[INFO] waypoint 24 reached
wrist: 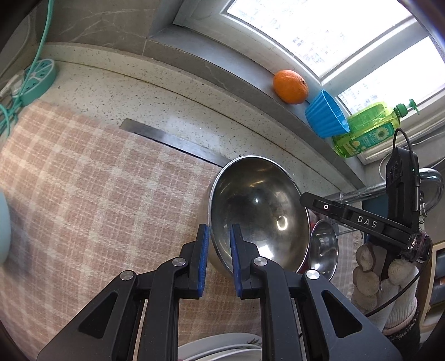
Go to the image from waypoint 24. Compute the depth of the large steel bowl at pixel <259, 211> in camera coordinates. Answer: ~198 mm.
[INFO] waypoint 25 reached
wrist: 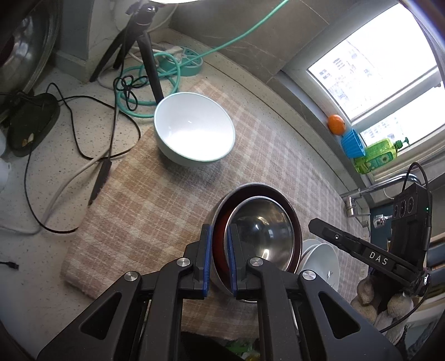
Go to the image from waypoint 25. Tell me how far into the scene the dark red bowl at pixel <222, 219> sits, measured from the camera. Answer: ~165 mm.
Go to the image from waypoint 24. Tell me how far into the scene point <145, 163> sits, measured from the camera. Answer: ~194 mm.
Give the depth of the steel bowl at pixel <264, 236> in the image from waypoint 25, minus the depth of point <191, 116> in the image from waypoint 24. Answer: -110 mm.
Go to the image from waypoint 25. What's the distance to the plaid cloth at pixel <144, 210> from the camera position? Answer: ~199 mm.
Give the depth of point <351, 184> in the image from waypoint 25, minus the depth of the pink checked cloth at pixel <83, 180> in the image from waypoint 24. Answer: 434 mm.
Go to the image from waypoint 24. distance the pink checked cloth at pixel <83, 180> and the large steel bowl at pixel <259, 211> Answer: ~210 mm.
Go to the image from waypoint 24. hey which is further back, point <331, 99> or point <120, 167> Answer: Point <331, 99>.
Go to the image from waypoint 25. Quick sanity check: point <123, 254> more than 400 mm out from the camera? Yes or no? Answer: No.
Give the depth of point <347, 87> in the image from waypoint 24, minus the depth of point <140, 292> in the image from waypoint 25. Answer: 232 mm.
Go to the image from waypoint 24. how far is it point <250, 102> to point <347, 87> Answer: ~283 mm.
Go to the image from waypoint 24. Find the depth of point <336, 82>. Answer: ~296 mm.
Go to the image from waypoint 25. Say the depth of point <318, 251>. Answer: ~279 mm.
